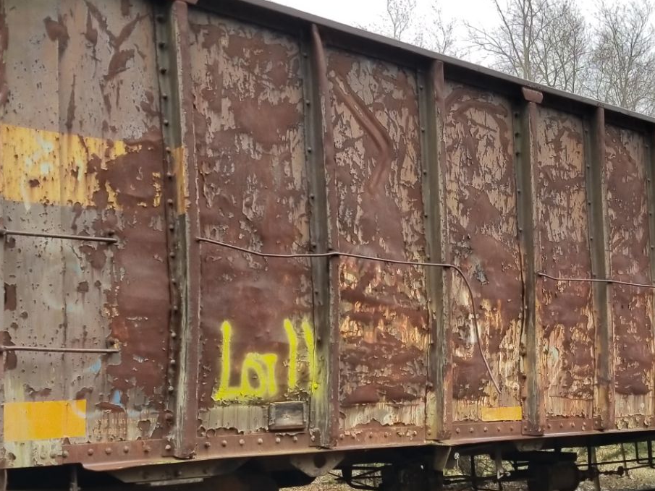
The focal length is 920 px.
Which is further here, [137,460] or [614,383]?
[614,383]

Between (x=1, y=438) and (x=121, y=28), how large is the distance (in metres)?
2.58

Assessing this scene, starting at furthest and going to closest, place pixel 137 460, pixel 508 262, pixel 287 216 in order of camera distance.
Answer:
pixel 508 262 → pixel 287 216 → pixel 137 460

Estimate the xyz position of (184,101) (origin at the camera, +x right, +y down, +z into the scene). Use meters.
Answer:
(-0.88, -0.88, 5.93)

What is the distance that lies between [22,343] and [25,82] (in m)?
1.48

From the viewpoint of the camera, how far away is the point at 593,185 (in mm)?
8643

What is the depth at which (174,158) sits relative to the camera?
5897 mm

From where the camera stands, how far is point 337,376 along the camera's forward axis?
6369mm

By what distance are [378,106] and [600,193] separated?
2652 millimetres

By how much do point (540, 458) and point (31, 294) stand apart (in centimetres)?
541

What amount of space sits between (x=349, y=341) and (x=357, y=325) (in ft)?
0.46

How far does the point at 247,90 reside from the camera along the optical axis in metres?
6.39

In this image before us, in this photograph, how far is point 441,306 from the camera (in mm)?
7151

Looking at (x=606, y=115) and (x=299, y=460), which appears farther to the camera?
(x=606, y=115)

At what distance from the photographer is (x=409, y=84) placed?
7394mm

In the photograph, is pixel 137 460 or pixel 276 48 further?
pixel 276 48

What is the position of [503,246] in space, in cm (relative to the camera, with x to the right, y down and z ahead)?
(150, 2, 780)

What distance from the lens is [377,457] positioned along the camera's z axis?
7366 millimetres

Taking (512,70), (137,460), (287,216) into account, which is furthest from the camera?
(512,70)

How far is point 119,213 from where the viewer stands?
5685 millimetres

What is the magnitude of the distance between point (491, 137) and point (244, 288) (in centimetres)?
291

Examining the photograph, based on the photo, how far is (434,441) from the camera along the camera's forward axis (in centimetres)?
697

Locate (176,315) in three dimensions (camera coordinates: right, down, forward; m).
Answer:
(-0.93, 0.44, 5.76)
